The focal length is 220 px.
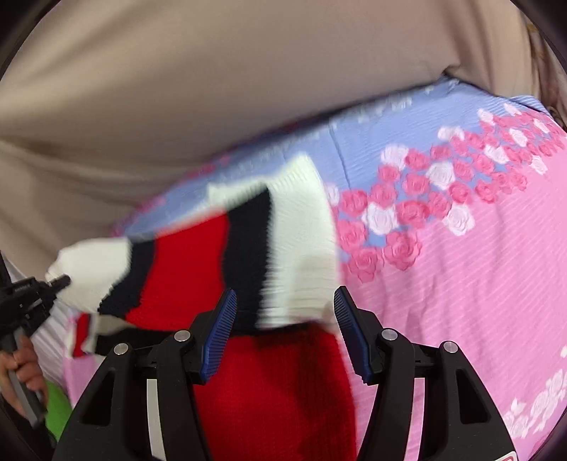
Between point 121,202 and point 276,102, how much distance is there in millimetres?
466

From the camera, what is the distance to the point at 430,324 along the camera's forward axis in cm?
13.9

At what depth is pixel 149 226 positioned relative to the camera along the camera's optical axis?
0.421m

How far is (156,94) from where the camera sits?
0.733 ft

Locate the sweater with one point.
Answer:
(198, 255)

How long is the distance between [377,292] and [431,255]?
6.3cm

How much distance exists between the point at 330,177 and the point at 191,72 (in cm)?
23.6

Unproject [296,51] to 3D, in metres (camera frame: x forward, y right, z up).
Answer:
(0.203, 0.019, 0.240)

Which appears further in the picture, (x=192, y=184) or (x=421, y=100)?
(x=192, y=184)

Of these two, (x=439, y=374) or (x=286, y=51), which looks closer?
(x=439, y=374)

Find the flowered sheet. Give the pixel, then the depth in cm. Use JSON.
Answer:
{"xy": [460, 266], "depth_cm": 14.7}

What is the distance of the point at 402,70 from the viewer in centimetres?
22.4

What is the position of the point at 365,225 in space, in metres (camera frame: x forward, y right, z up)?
(0.212, 0.086, 0.013)

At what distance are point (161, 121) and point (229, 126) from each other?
4.68 inches

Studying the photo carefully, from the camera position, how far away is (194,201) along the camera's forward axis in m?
0.376

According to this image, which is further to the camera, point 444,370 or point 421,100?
point 421,100

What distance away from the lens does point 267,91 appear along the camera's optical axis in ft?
0.861

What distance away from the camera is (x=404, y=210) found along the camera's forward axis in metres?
0.200

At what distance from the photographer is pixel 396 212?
203mm
